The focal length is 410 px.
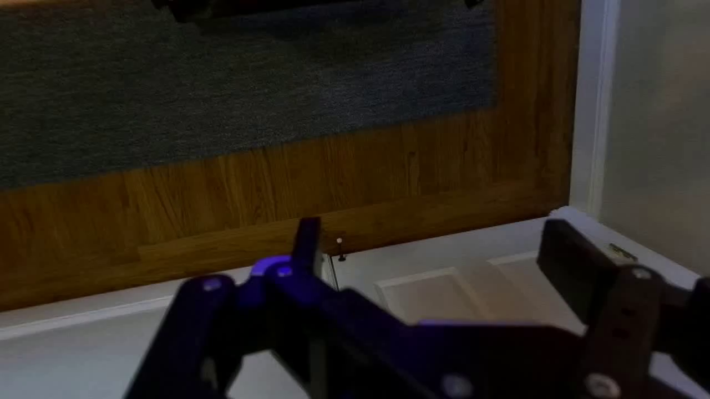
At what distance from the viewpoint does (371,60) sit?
121.0cm

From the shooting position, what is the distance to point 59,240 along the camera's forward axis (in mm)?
1231

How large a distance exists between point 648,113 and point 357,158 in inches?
33.03

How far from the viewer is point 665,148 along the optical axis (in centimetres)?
109.8

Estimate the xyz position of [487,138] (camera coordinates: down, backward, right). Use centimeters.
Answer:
(-21.0, -137.9, 44.1)

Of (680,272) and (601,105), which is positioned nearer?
(680,272)

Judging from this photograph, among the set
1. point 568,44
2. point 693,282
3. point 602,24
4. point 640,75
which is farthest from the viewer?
point 568,44

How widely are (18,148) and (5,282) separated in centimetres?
43.5

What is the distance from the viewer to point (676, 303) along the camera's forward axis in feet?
0.370

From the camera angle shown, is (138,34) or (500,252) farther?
(500,252)

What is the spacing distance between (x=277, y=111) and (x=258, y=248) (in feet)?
1.507

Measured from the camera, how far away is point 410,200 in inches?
55.18

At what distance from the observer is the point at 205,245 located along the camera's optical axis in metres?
1.322

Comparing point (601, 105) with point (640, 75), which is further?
point (601, 105)

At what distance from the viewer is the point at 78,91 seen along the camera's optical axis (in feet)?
3.607

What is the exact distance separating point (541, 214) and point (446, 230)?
0.369 meters

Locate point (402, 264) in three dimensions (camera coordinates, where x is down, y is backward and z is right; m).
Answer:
(0.204, -1.296, 0.143)

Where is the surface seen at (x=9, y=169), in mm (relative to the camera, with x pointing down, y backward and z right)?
(-87, -1136, -971)

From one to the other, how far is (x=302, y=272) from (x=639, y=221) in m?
1.411

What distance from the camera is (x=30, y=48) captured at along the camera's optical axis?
1048 mm

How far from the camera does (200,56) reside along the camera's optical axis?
1.124 meters

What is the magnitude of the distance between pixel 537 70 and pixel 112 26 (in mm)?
1253

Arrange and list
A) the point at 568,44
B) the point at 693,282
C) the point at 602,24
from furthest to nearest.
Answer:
the point at 568,44, the point at 602,24, the point at 693,282
